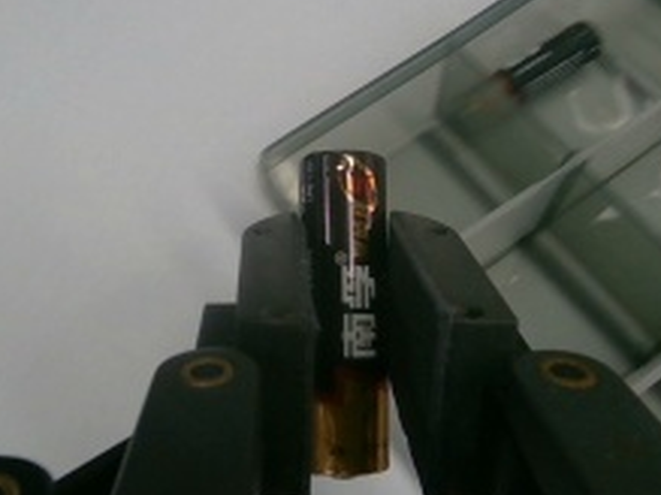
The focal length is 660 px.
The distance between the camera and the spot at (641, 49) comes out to 8.8 inches.
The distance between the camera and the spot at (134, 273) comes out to 7.9 inches.
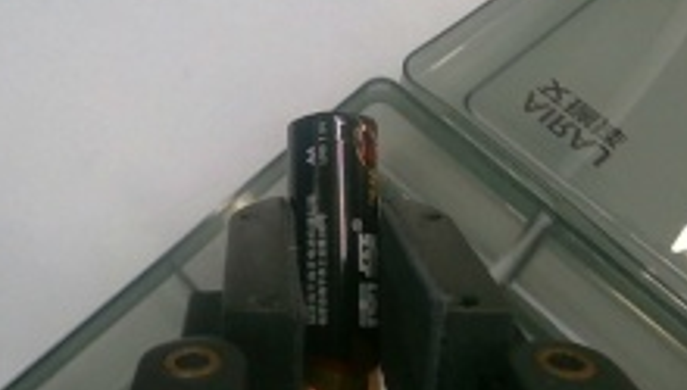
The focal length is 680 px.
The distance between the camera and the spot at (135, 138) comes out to 7.8 inches.
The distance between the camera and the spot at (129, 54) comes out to 8.3 inches.
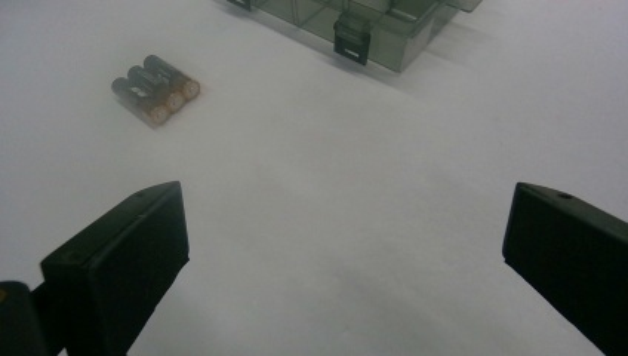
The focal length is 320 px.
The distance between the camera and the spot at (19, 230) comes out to 7.5 inches.
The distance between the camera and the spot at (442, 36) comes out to 9.7 inches.
